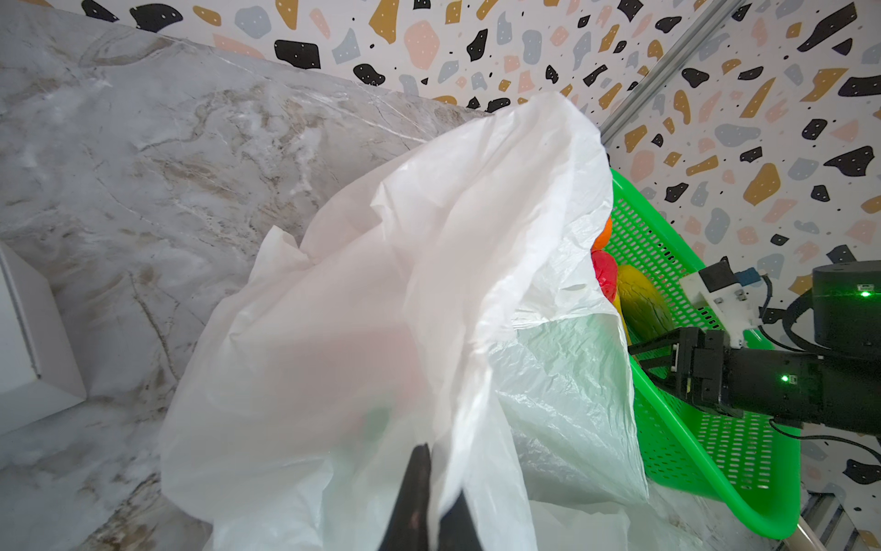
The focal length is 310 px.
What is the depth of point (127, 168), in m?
0.272
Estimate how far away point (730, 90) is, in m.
0.556
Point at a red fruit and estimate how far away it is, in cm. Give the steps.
Position in the image: (604, 262)
Edge pixels: (600, 250), (615, 295)
Size in pixels = sqrt((615 - 600)**2 + (295 - 250)**2) = 47 px
Actual size ~ 5.6 cm
Depth = focal length * actual size / size in pixels = 310 * 5.6 / 47 = 36.9 cm
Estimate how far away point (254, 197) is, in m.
0.308
